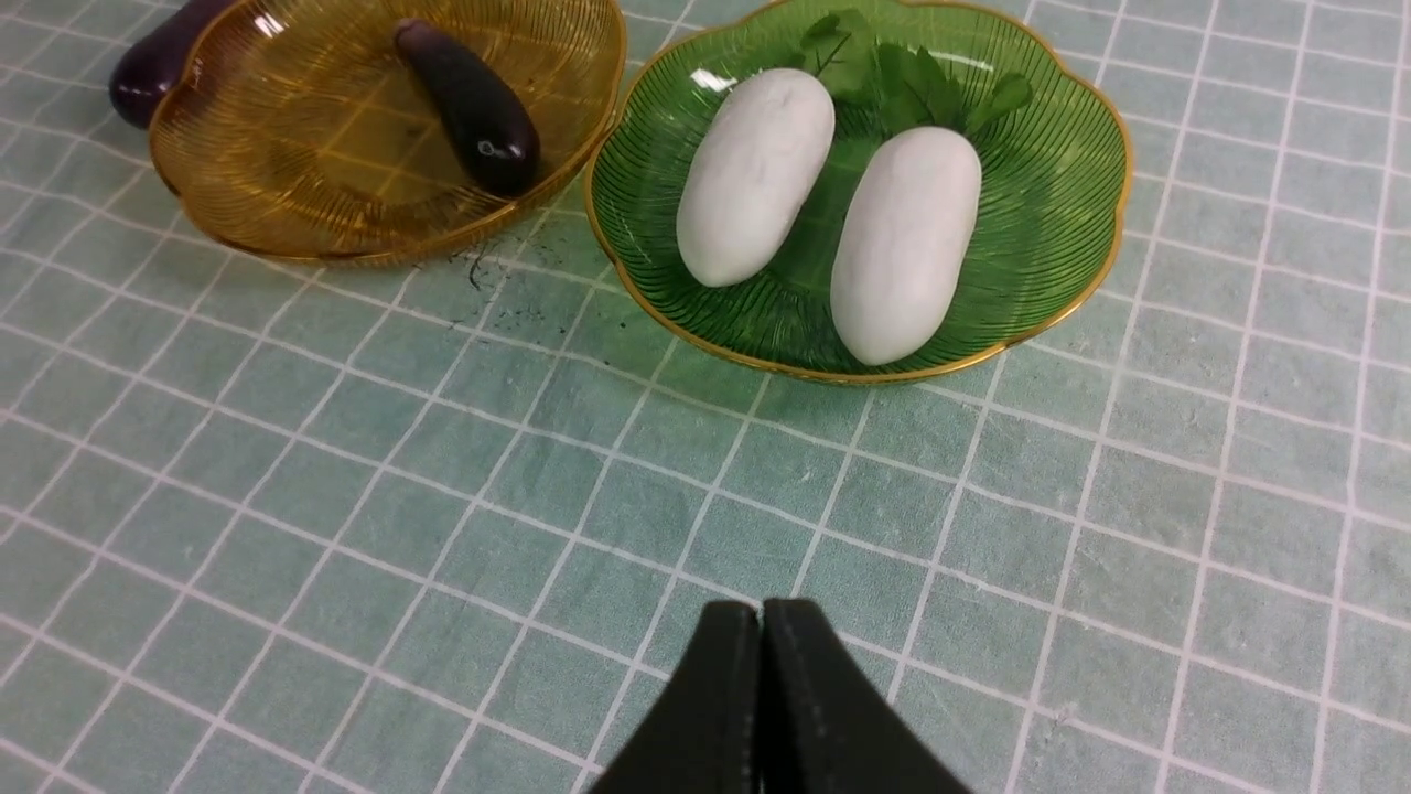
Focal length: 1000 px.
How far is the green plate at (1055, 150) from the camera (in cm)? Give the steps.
Actual size ~ 24.7 cm
Edges: (585, 191), (1128, 191)
Size in the image = 1128 - 585 = 543 px
Distance = focal length * actual size / size in the image = 1000 * 24.7 / 543 = 45.5 cm
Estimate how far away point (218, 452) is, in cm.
45.7
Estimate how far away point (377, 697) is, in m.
0.39
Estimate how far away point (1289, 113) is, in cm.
51.3
